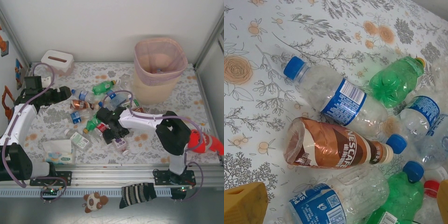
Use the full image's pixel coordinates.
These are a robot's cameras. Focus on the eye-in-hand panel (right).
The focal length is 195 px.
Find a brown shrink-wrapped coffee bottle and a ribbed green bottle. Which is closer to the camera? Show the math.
Brown shrink-wrapped coffee bottle: at (336, 148), depth ≈ 23.0 cm
Ribbed green bottle: at (397, 81), depth ≈ 29.6 cm
Comparison: 23.0 < 29.6
Closer to the camera: brown shrink-wrapped coffee bottle
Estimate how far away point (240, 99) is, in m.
0.245
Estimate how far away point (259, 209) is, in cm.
8.7
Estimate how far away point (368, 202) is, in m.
0.240
